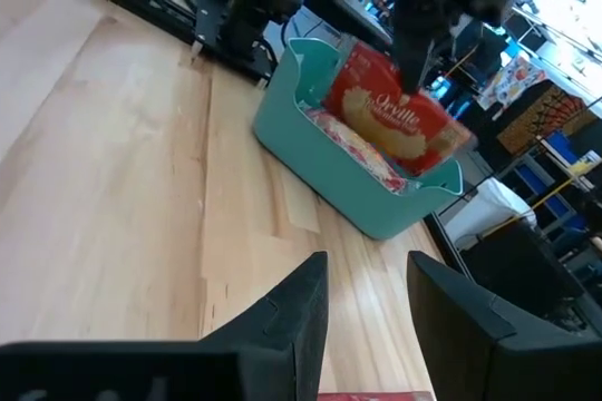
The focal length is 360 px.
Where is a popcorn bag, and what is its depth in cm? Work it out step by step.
Pixel: (403, 121)
Opposite edges: (340, 70), (449, 157)
Size in pixels = √((449 - 340)² + (157 - 70)²) = 139 px
Physical size ≈ 16.3 cm
Distance from the camera = focal length × physical size / size in pixels = 360 × 16.3 / 139 = 42.2 cm
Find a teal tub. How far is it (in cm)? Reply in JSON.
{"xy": [382, 212], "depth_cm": 43.9}
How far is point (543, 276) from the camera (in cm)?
209.1
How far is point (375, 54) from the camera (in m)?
0.401
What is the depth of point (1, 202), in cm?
22.0
